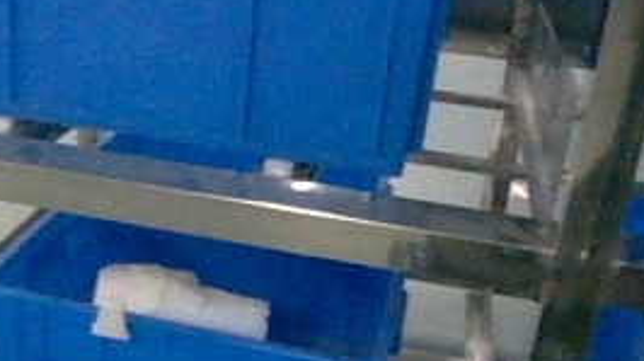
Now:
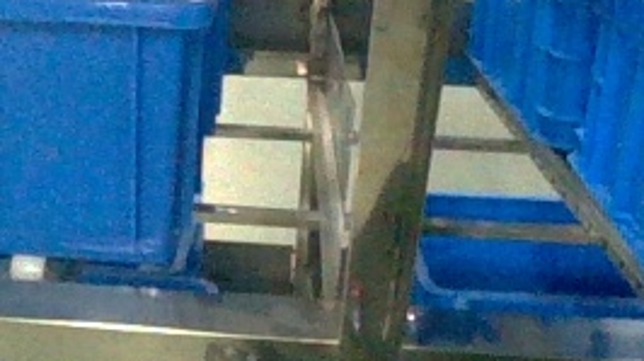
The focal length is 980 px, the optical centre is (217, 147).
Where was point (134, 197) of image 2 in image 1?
[379, 114]
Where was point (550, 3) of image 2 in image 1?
out of view
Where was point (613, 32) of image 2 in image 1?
out of view
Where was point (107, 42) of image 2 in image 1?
out of view
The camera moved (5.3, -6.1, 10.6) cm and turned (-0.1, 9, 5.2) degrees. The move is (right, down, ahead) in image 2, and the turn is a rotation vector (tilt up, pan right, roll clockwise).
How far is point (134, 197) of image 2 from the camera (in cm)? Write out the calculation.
In image 1: (379, 114)
Lens distortion: small
Corrected for the turn = (379, 114) rotated by (0.1, -9, -5.2) degrees = (220, 105)
Disparity in y = 105 - 197 = -92 px
Pixels from centre = 105 - 147 = -42 px
Depth = (focal length × move down - pixels from centre × move ahead) / disparity = (980 × (-6.1) - (-42) × 10.6) / (-92) = (-5978 - (-445.2)) / (-92) = -5532.8 / (-92) = 60.1 cm
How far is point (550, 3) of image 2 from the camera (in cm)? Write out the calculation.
In image 1: out of view, so can't triangulate
Depth by eye ≈ 88.3 cm
